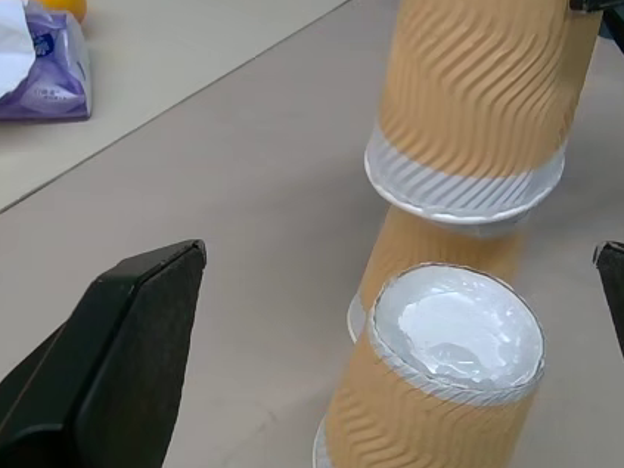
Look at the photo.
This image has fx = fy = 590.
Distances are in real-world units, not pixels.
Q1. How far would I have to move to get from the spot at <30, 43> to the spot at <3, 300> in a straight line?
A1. 16.1 cm.

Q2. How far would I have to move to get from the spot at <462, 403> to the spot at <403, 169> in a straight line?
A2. 7.4 cm.

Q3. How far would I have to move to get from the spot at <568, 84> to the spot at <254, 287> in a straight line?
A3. 17.5 cm.

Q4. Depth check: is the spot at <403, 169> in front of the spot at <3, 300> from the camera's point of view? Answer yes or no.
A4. Yes.

